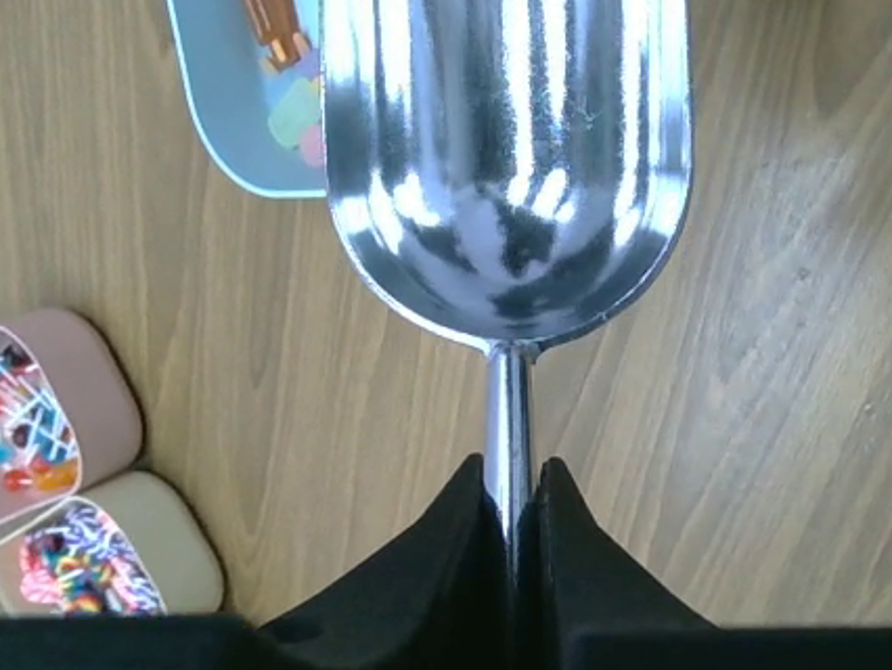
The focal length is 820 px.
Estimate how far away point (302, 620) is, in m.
0.077
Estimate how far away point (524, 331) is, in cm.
13.0
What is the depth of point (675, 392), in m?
0.291
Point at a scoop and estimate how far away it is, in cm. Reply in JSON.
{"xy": [505, 13], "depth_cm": 11.5}
